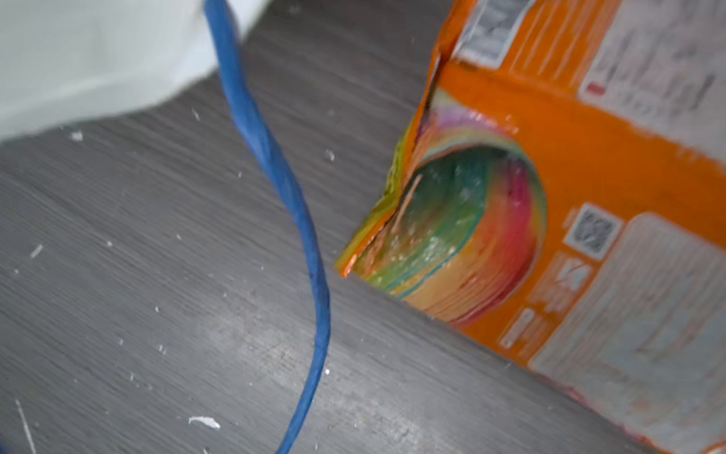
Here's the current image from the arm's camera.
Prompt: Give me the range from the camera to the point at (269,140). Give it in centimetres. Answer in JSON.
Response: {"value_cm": 16.0}

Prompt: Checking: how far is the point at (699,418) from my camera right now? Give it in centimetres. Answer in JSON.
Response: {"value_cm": 11.0}

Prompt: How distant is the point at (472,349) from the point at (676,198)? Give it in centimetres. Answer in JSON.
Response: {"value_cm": 8.0}

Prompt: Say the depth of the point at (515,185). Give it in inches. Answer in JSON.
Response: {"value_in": 4.6}

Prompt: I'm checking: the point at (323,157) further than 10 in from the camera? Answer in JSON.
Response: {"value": false}

